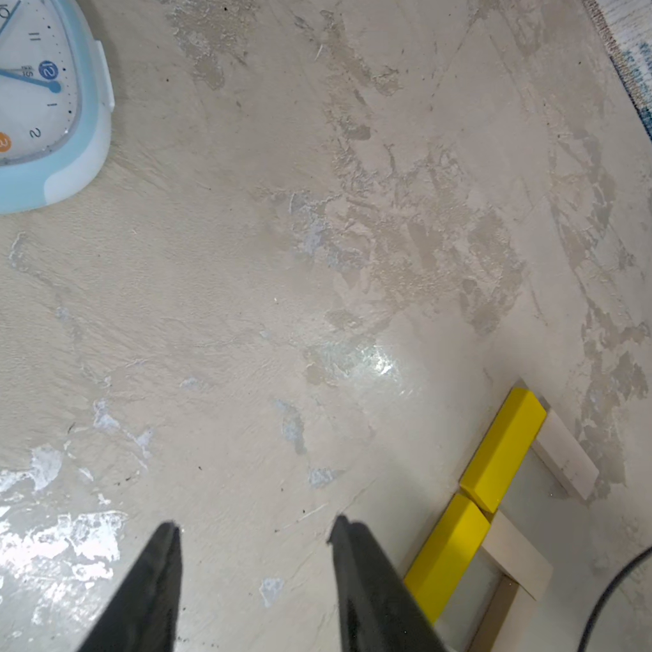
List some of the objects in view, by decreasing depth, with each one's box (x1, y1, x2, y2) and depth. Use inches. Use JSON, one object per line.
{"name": "beige wooden block", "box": [531, 411, 598, 501], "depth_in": 14.2}
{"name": "beige wooden block", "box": [481, 512, 553, 600], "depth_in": 13.3}
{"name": "yellow block", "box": [460, 388, 546, 513], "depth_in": 12.9}
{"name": "yellow block", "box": [404, 493, 490, 624], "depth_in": 12.1}

